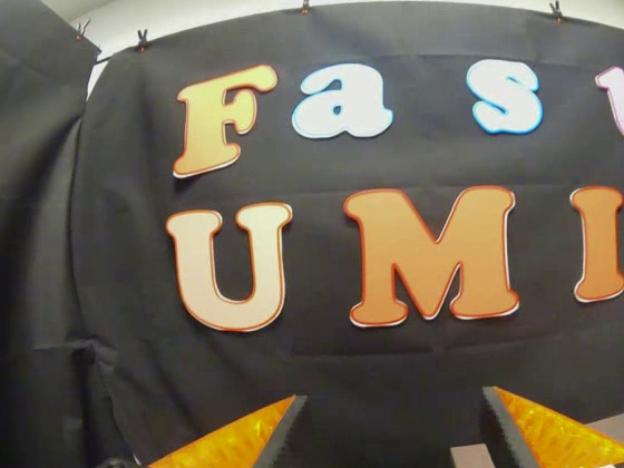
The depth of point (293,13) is 114 centimeters.
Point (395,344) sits 77 centimeters from the camera.
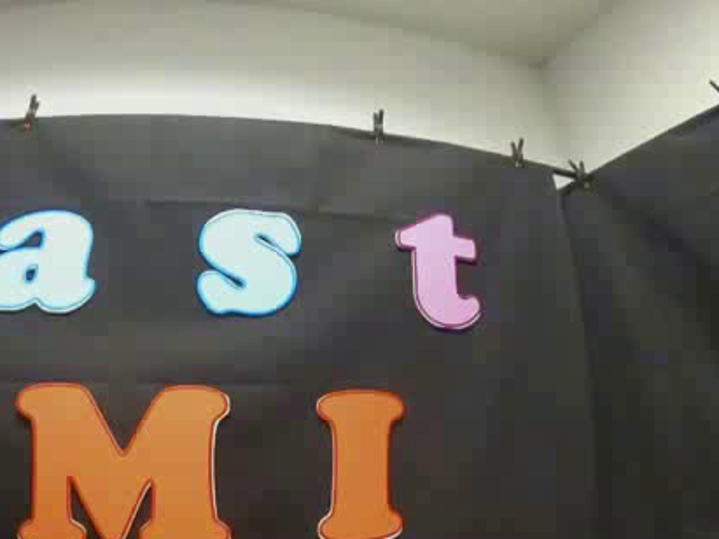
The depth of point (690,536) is 97 centimeters.
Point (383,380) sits 125 centimeters from the camera.
